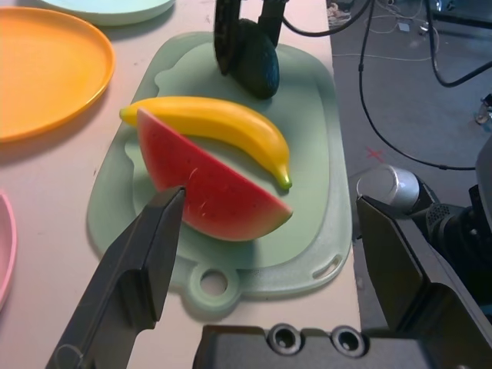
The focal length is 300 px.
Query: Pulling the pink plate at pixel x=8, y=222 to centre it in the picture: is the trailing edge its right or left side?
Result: Left
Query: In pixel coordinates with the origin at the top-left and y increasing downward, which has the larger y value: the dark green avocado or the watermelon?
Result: The watermelon
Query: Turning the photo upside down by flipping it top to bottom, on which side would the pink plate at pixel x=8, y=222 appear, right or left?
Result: Left
